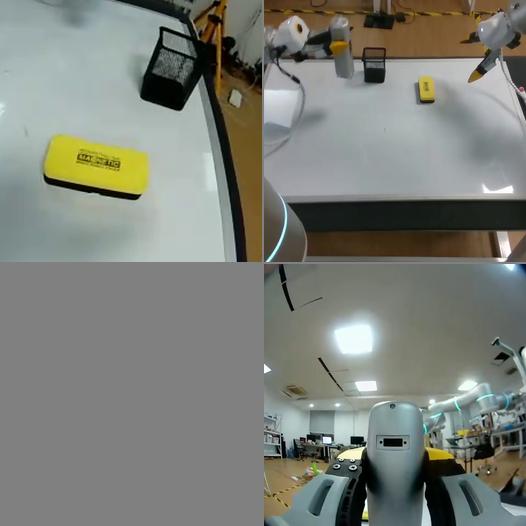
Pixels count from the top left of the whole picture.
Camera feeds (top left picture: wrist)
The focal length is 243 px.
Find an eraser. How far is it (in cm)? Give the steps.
Pixel: (96, 167)
Edge pixels: (45, 157), (149, 179)
Size in pixels = sqrt((149 - 45)^2 + (179 - 157)^2) = 106 px
Physical size: about 11.4 cm
Distance = focal length * physical size / size in pixels = 243 * 11.4 / 106 = 26.1 cm
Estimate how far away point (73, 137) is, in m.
0.271
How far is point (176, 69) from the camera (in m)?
0.324
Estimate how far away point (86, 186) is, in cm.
25.3
